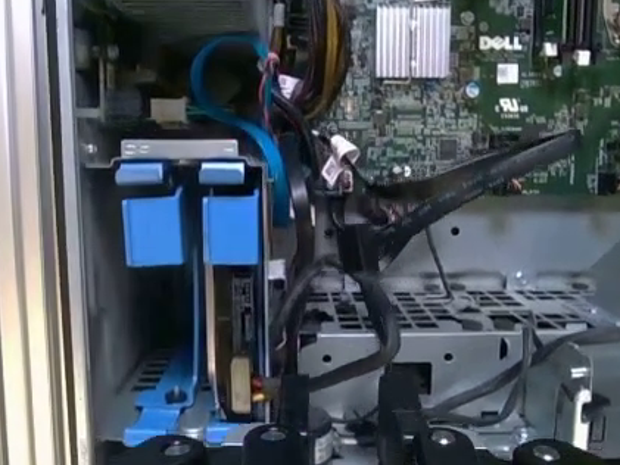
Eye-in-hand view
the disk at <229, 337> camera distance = 0.23 metres.
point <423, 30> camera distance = 0.34 metres.
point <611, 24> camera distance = 0.35 metres.
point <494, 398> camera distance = 0.29 metres.
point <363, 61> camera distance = 0.35 metres.
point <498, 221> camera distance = 0.38 metres.
